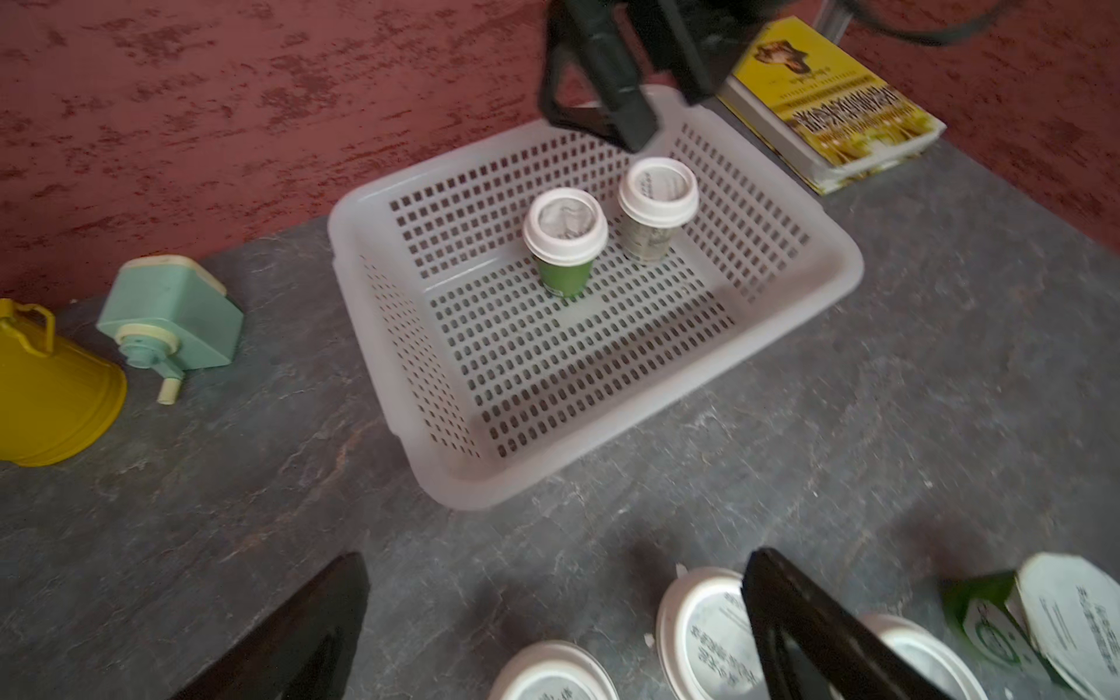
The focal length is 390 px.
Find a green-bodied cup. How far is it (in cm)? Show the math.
Position in the image: (566, 222)
Edge pixels: (533, 254), (606, 225)
Span in pixels = √((606 - 533)² + (254 - 225)²) = 79 px
Actual span ≈ 6.5 cm
Distance from the camera = focal length × actual span / span in pixels = 390 × 6.5 / 79 = 32.1 cm
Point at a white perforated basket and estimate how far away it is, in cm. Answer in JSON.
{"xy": [515, 375], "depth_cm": 35.6}
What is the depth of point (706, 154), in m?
0.374
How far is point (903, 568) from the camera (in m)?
0.291
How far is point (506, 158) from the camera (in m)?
0.359
